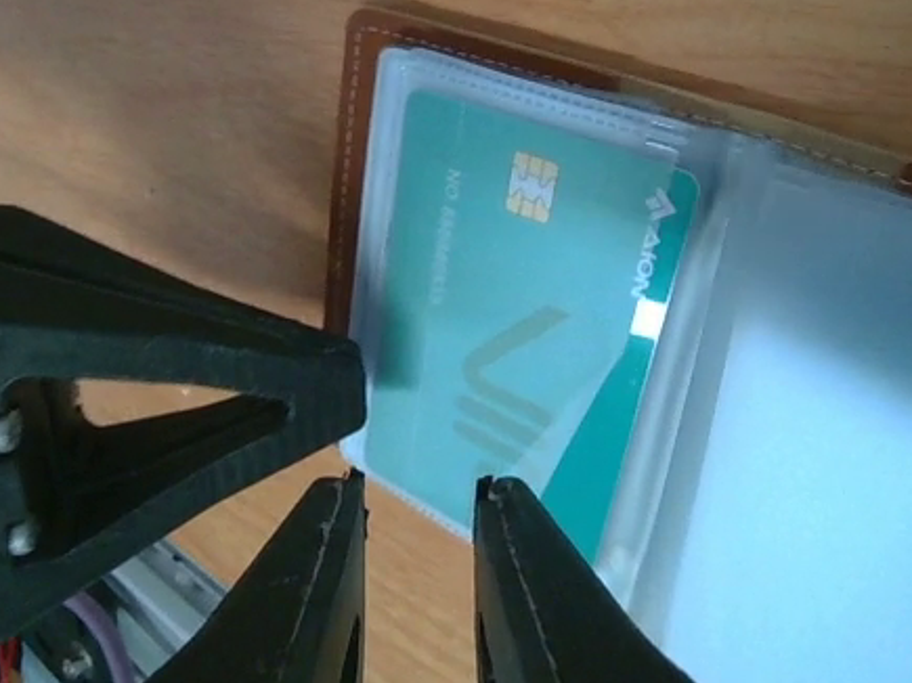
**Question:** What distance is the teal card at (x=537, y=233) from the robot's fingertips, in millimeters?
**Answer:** 58 millimeters

